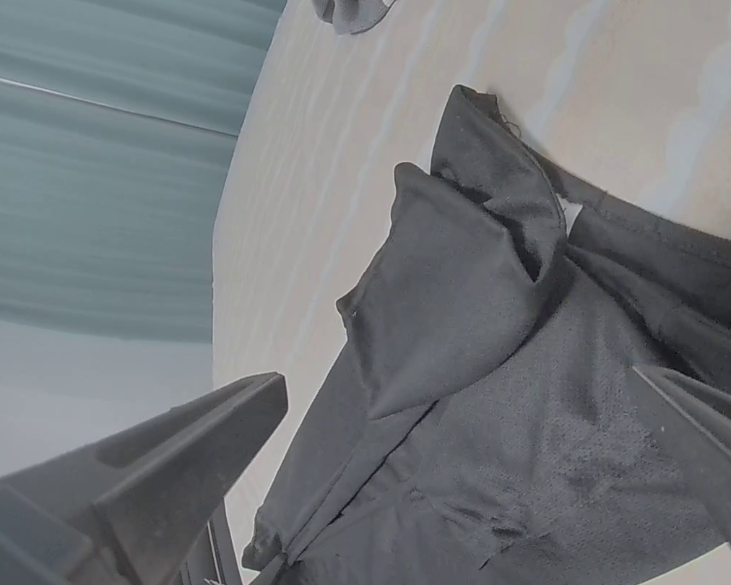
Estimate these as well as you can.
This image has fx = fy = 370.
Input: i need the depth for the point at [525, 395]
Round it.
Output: approximately 6 inches
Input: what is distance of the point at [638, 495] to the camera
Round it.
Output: approximately 4 inches
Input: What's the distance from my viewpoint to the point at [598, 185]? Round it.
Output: approximately 5 inches
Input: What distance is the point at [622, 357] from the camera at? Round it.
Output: approximately 4 inches
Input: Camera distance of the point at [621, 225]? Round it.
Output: approximately 5 inches
